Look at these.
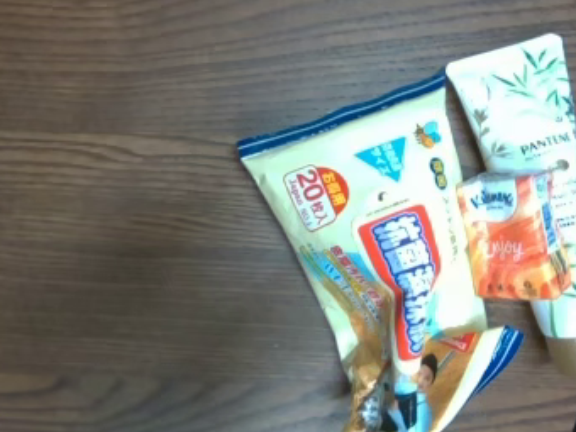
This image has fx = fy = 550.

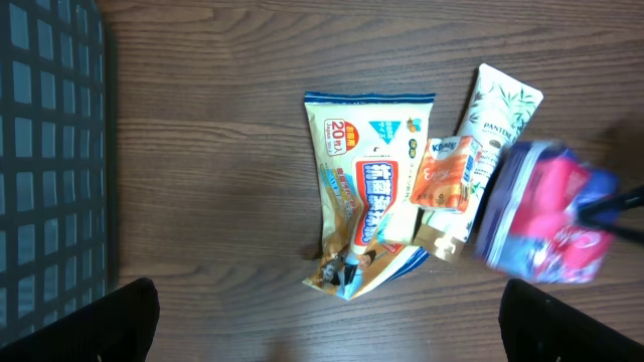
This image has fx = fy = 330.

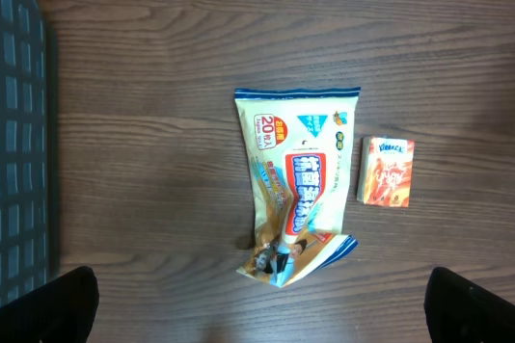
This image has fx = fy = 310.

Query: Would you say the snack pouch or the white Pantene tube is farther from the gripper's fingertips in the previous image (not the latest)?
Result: the white Pantene tube
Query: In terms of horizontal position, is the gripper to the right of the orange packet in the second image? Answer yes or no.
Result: no
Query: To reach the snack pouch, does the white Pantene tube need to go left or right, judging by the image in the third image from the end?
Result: left
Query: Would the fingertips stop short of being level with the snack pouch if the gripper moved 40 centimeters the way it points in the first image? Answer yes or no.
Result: no
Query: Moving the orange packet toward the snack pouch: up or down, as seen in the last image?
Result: up
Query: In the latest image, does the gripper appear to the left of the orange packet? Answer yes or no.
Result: yes
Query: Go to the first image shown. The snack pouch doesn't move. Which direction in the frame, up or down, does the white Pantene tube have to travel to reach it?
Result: down
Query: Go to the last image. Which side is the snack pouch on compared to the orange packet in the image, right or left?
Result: left
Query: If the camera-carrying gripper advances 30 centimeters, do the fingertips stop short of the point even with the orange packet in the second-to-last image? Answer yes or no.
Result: no
